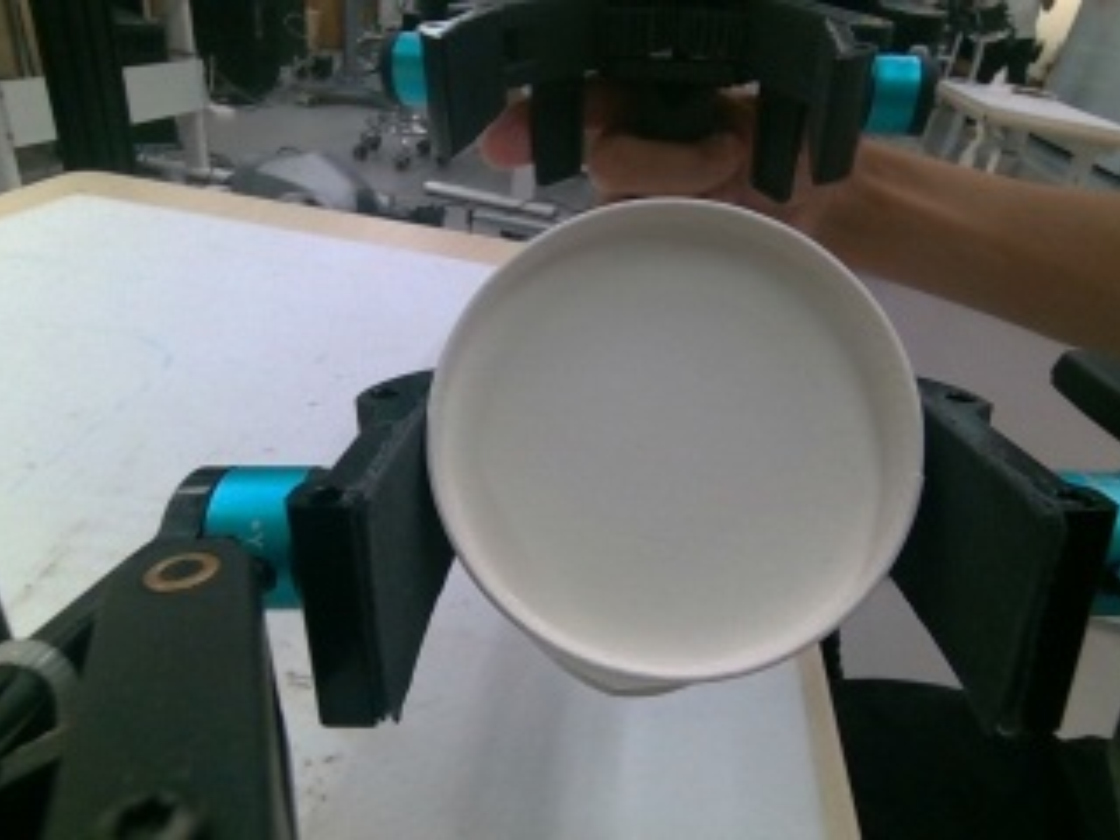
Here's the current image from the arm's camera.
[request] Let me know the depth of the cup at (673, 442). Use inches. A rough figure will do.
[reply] 3 inches
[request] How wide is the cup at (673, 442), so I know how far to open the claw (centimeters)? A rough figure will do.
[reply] 5 centimeters
